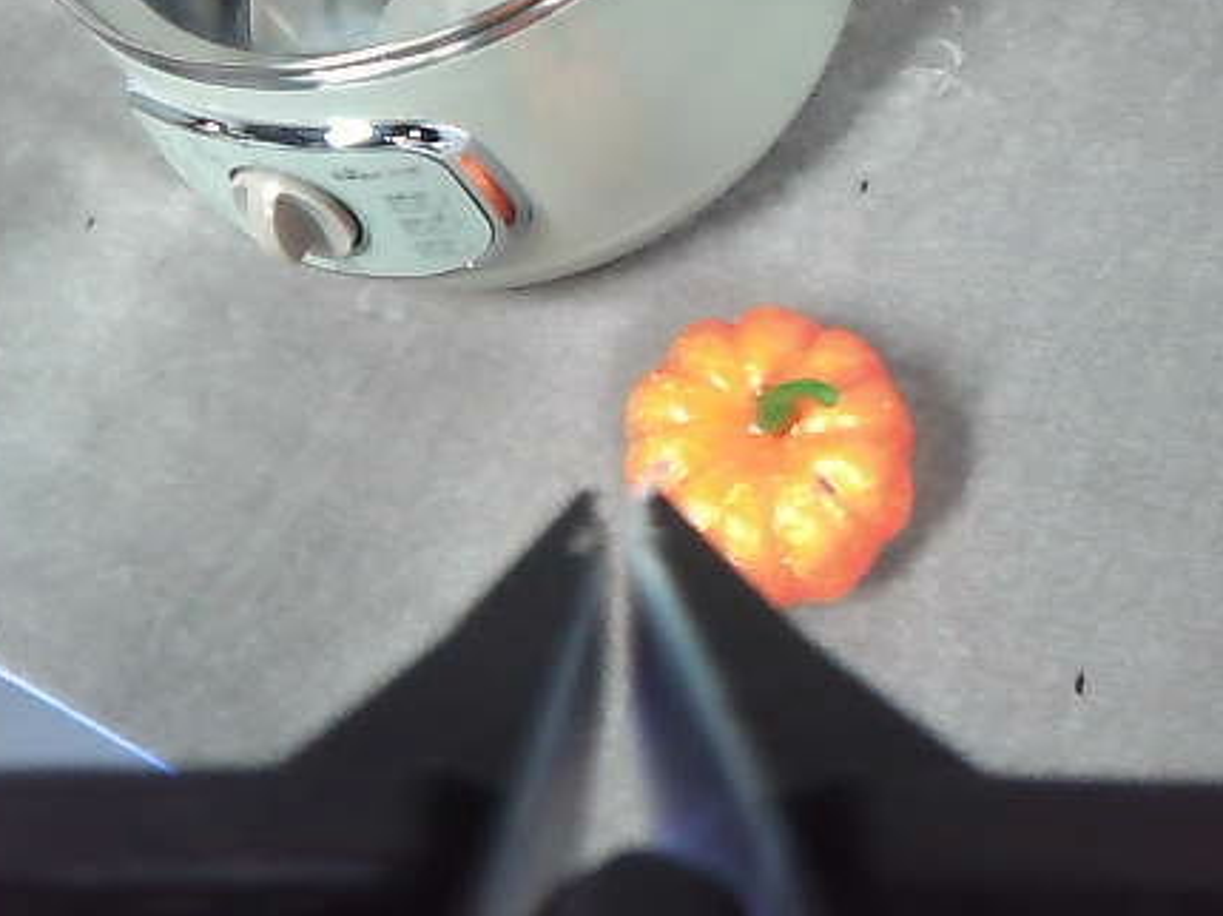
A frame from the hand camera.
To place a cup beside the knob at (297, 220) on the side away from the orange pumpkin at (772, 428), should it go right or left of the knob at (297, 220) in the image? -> left
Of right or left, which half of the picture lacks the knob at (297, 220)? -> right
